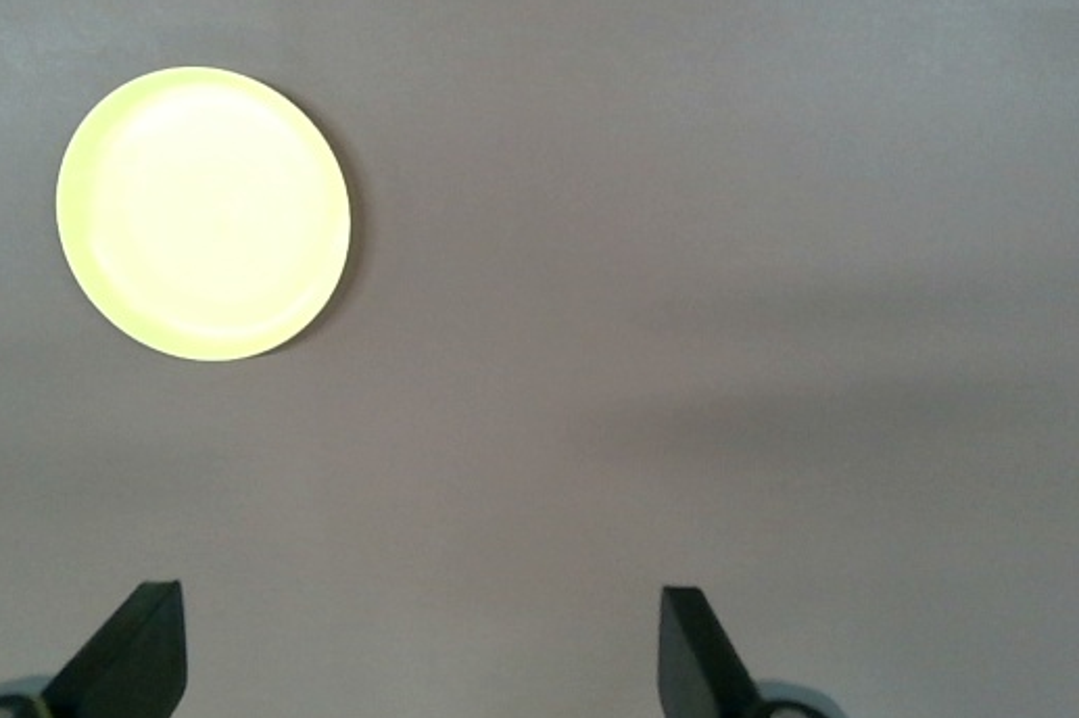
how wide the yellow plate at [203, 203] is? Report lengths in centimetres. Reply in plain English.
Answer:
From the image, the width of the yellow plate at [203, 203] is estimated at 18.6 centimetres.
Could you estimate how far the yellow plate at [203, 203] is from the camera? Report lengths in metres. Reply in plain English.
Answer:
The depth of the yellow plate at [203, 203] is 0.522 metres.
